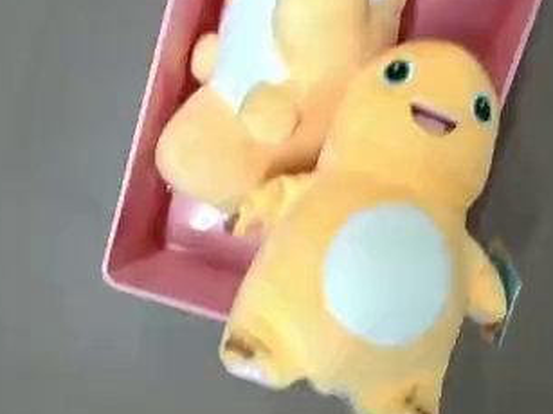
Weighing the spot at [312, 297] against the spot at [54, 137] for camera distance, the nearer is the spot at [312, 297].
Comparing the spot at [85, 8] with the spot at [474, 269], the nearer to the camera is the spot at [474, 269].
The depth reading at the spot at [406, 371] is 41.2 cm.
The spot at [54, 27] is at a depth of 59.4 cm.
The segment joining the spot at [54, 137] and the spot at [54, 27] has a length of 9.2 cm.
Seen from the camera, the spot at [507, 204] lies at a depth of 58.4 cm.
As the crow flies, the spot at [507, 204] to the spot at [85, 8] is 38.9 cm.
